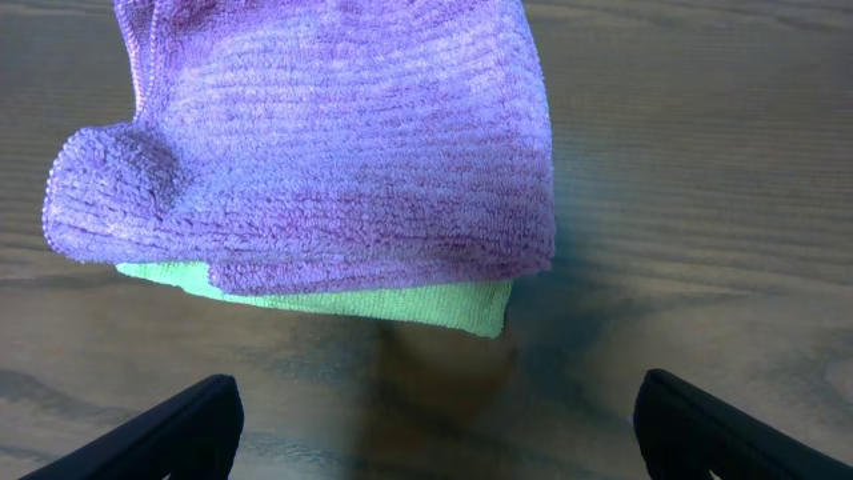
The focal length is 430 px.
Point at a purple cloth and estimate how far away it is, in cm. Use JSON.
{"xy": [327, 160], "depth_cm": 15.0}
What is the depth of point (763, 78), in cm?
25.6
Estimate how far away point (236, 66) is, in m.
0.174
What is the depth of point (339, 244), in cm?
13.3
